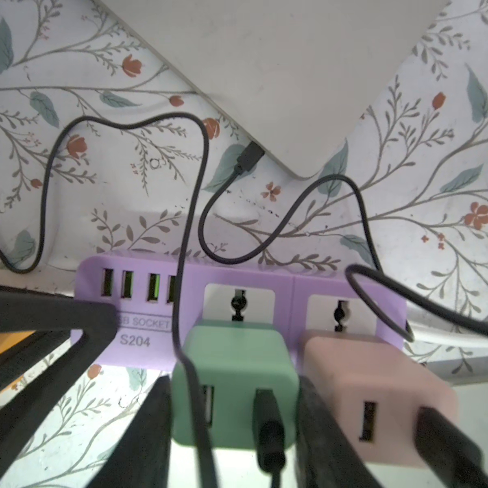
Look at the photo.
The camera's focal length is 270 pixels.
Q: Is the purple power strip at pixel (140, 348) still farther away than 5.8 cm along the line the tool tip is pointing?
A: no
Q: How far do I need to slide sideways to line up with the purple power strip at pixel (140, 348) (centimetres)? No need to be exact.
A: left 5 cm
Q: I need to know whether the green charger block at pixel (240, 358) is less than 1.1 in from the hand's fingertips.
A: yes
